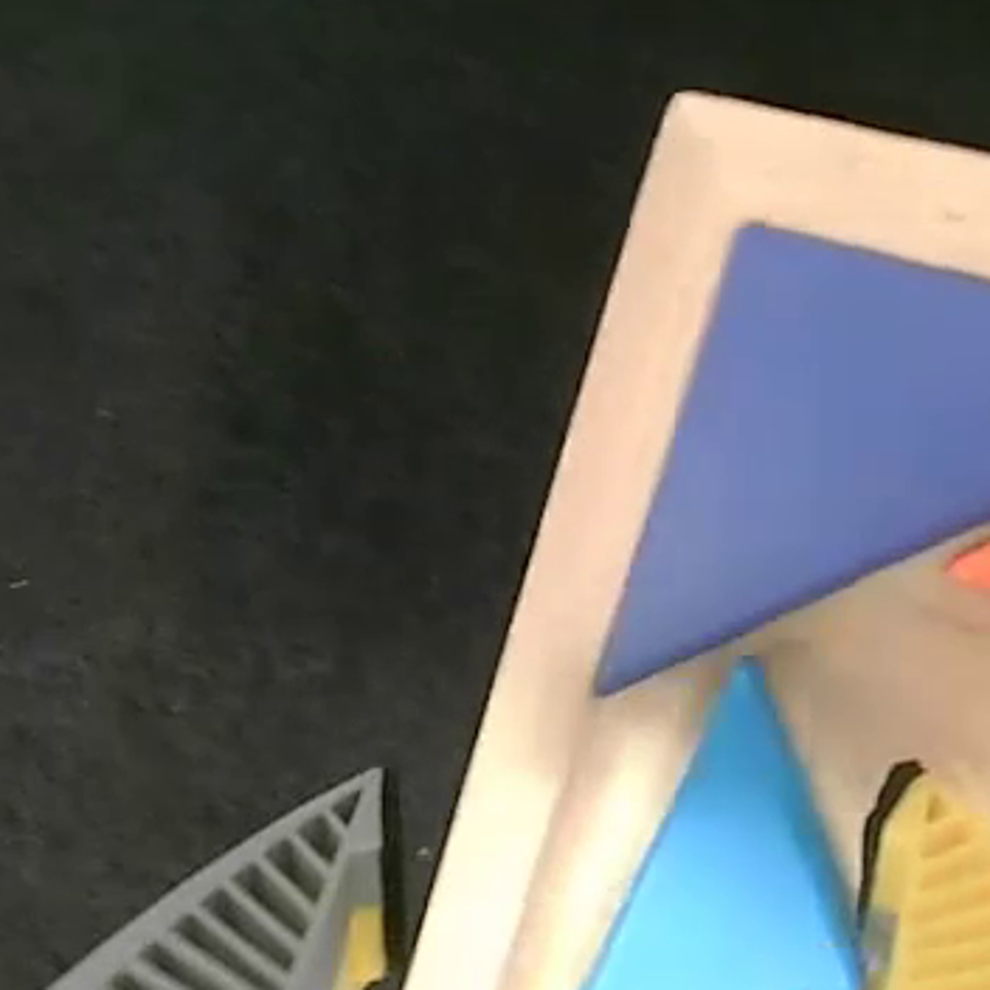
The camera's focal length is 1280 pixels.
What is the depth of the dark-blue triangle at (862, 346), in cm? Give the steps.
Real size ≈ 3.0 cm
Opposite edges: (813, 238), (949, 535)
Size in the image = √((949 − 813)² + (535 − 238)²) = 327 px
Depth = focal length × real size ÷ size in the image = 1280 × 3.0 ÷ 327 = 11.7 cm
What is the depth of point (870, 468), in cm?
11.8
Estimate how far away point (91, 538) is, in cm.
15.5
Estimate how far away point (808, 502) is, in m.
0.120
